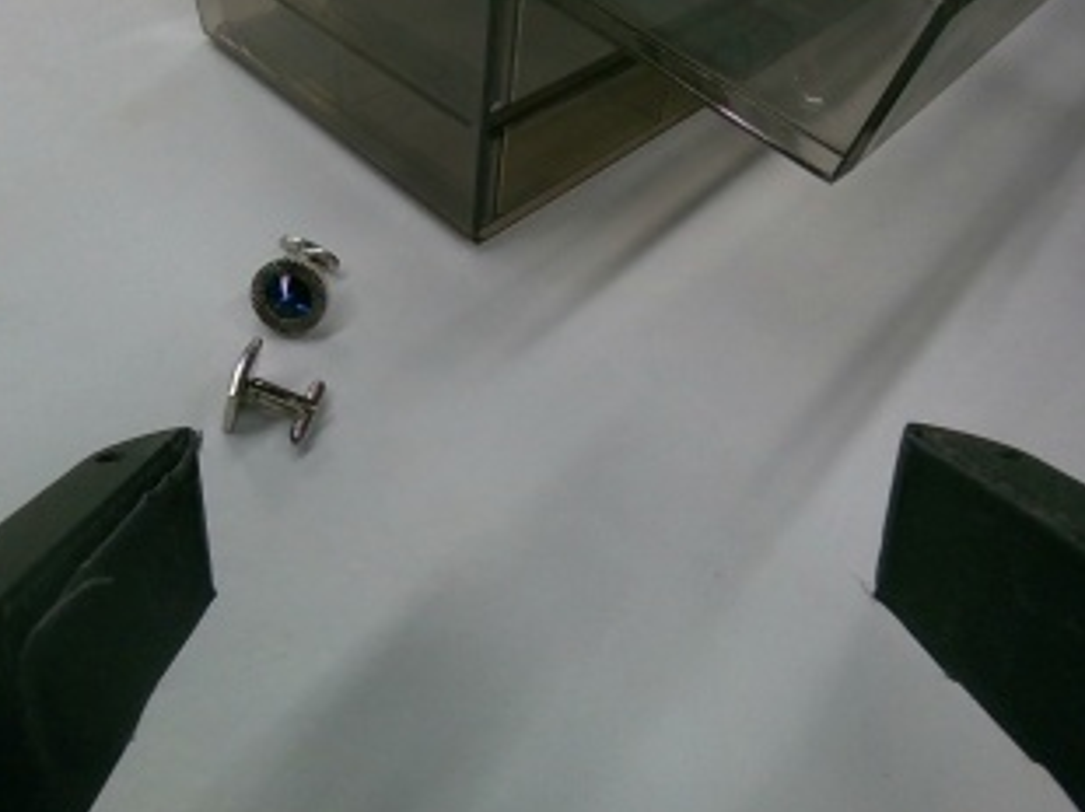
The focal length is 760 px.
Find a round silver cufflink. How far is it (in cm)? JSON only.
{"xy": [292, 295], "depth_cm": 17.9}
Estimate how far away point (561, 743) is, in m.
0.138
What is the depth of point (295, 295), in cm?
17.9
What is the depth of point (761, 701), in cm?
14.5
